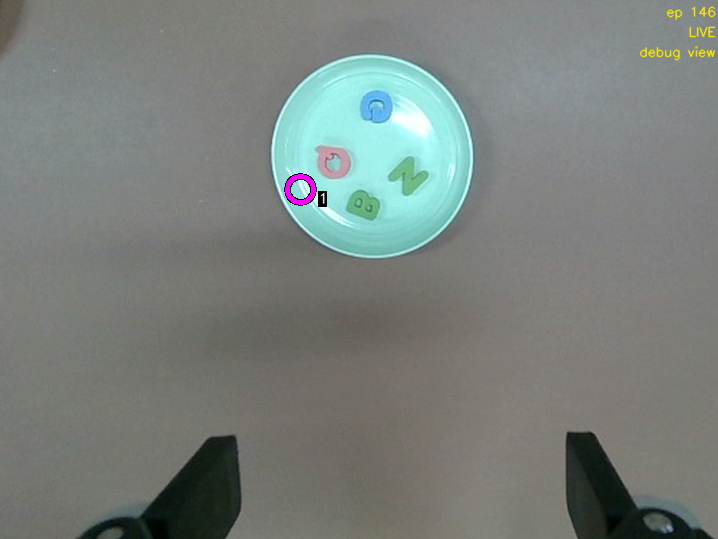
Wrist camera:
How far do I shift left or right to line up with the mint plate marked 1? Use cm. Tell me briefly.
Best guess: 12.6 cm to the left.
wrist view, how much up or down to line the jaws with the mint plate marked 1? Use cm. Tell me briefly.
That's 6.5 cm up, gripper frame.
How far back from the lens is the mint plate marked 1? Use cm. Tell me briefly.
About 56.3 cm from the camera.
